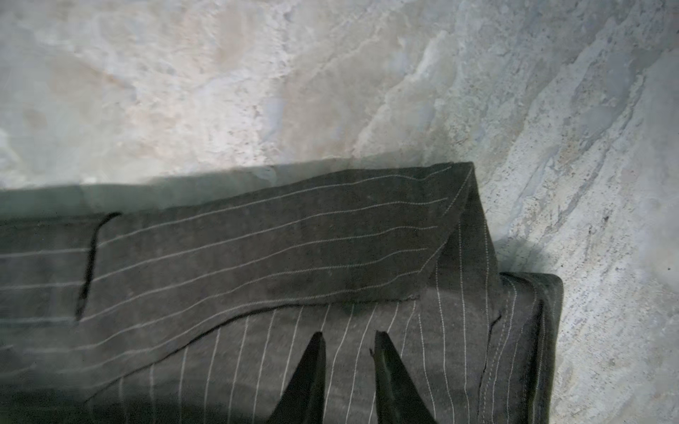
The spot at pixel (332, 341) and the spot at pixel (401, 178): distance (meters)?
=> 0.086
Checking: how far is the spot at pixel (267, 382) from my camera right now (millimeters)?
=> 120
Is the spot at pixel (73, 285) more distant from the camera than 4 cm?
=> yes
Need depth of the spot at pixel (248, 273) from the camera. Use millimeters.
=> 105
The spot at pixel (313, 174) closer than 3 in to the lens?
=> no
